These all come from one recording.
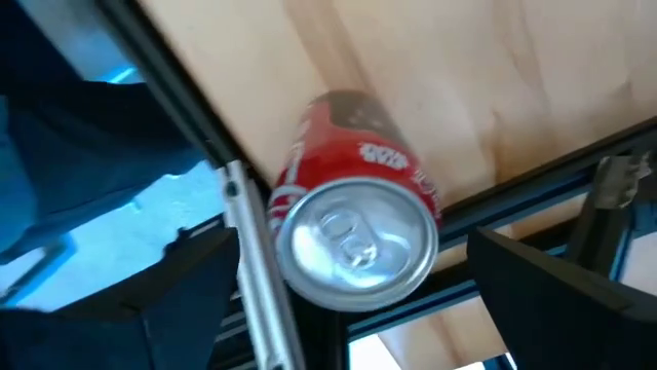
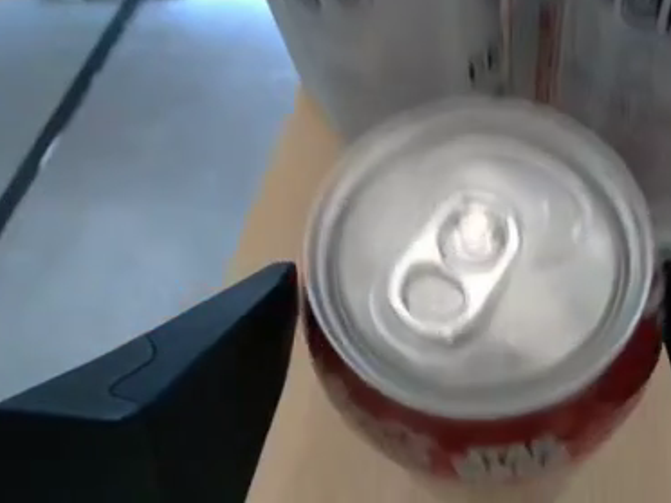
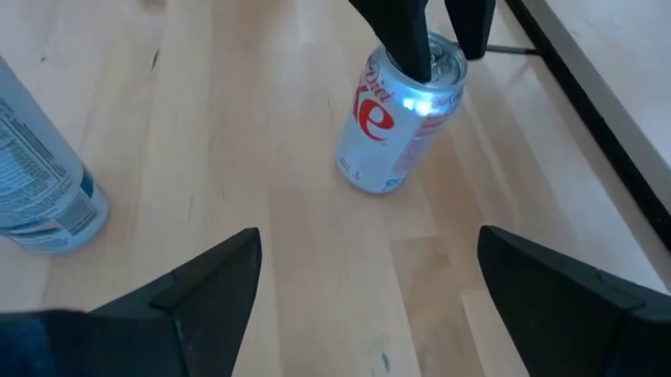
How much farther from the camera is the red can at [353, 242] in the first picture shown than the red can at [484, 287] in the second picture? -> 0.029m
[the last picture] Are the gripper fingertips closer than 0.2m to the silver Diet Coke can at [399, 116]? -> yes
